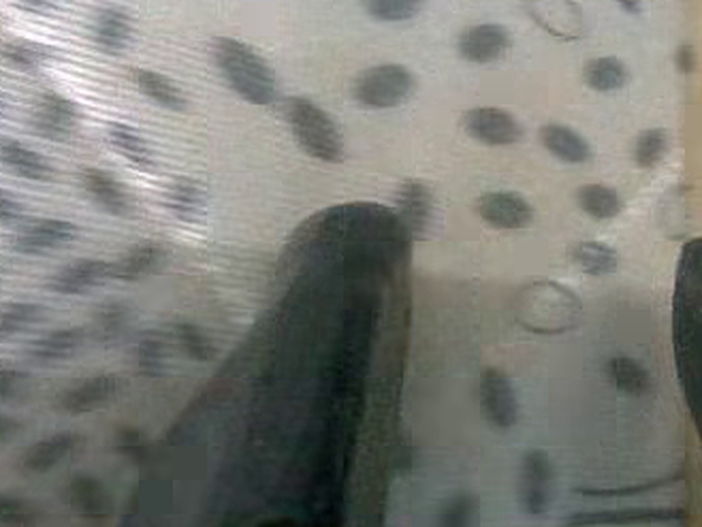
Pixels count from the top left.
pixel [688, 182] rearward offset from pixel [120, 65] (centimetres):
3.2
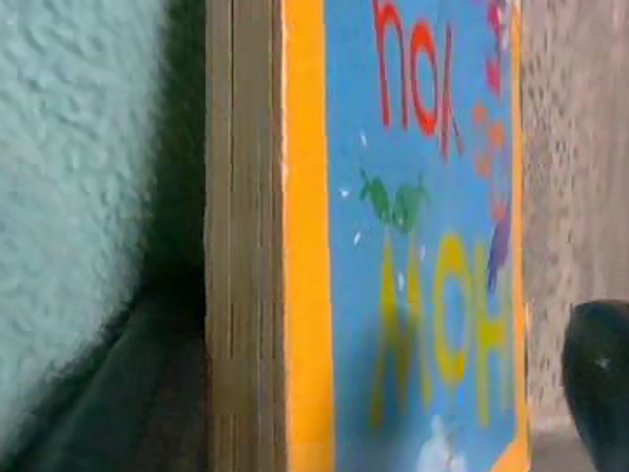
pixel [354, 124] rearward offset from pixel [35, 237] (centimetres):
2.3
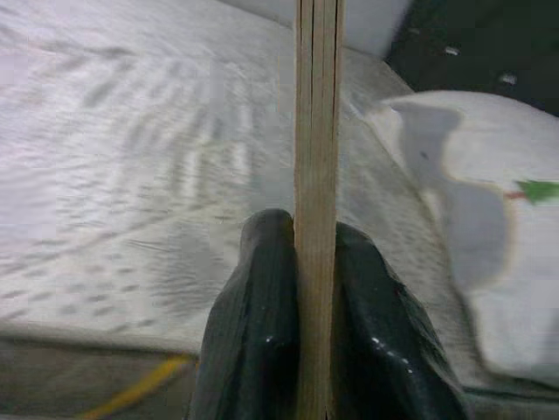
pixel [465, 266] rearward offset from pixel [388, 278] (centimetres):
34.7
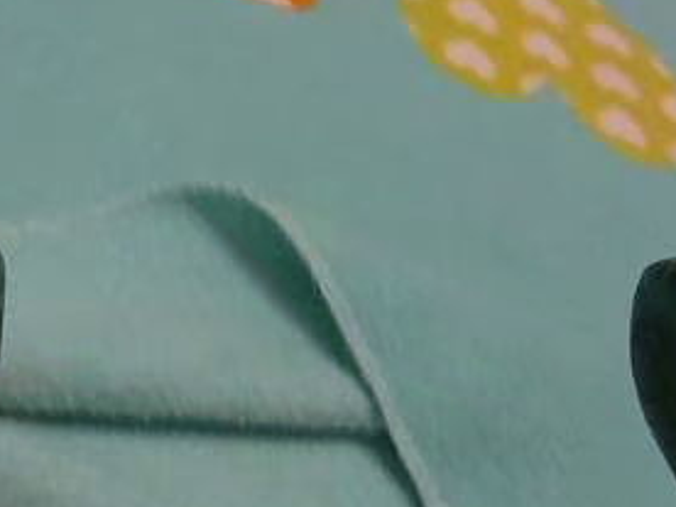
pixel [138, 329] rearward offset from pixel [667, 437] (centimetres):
12.8
